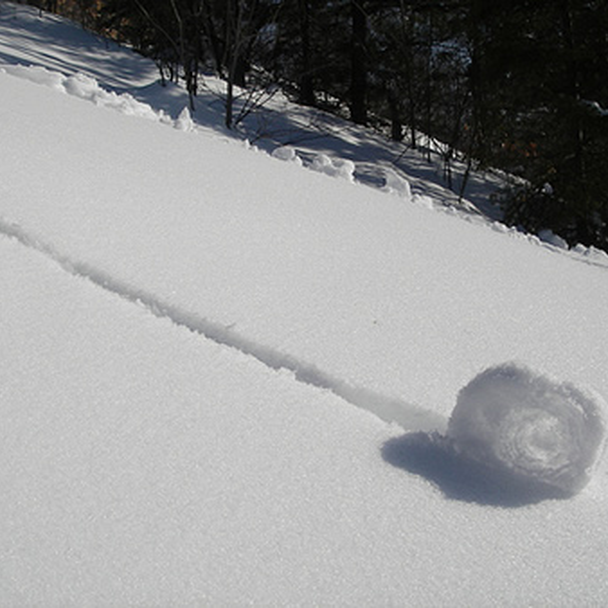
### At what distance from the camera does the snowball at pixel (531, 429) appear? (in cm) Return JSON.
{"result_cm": 165.5}

